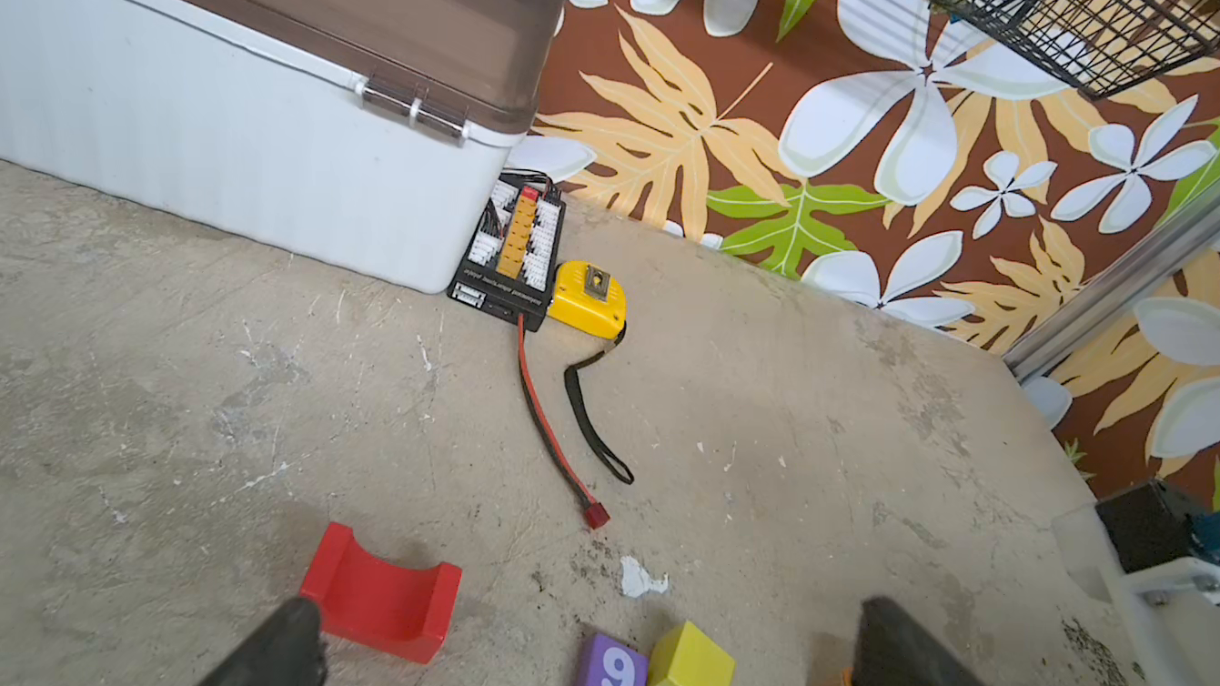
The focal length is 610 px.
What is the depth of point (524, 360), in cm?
39.6
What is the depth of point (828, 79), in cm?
54.9
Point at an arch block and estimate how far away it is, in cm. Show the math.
Pixel: (382, 601)
Edge pixels: (309, 570), (450, 621)
Size in pixels = sqrt((450 - 309)**2 + (621 - 570)**2) = 150 px
Physical size ~ 6.0 cm
Distance from the camera = focal length * physical size / size in pixels = 610 * 6.0 / 150 = 24.4 cm
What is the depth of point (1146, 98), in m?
0.573
